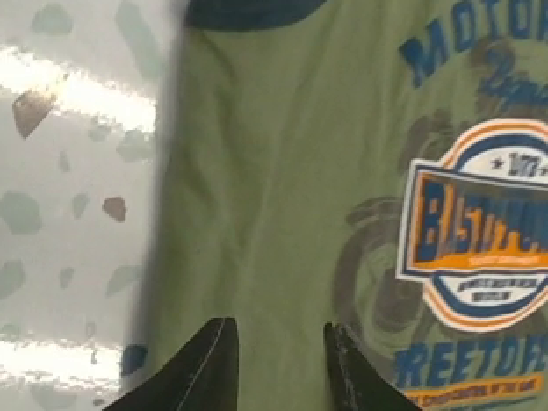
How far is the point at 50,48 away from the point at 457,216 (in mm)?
234

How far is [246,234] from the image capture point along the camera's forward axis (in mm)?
310

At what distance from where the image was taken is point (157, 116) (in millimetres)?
279

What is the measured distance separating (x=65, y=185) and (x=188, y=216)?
53mm

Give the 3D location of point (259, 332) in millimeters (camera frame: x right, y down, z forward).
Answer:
(-7, 60, 324)

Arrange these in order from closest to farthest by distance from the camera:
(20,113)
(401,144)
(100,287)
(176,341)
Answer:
1. (20,113)
2. (100,287)
3. (176,341)
4. (401,144)

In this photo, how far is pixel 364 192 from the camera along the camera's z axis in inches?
13.48

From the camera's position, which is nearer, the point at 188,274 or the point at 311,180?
the point at 188,274

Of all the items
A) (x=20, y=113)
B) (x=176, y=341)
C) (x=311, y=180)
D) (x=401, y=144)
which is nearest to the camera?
(x=20, y=113)

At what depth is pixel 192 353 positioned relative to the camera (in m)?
0.12

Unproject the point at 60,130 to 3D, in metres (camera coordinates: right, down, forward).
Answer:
(-0.079, -0.028, 0.260)

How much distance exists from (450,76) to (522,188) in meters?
0.10

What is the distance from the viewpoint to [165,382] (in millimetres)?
105

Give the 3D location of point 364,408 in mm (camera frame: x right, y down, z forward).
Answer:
(13, 28, 94)

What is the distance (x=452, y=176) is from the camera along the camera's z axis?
375mm

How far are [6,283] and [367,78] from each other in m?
0.18

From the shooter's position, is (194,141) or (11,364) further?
(194,141)

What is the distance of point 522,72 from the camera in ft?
1.28

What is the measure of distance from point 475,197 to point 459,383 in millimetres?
116

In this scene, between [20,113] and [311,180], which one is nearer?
[20,113]

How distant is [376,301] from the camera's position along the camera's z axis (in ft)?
1.18

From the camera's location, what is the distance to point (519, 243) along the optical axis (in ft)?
1.37

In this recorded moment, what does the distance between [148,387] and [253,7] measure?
0.700ft
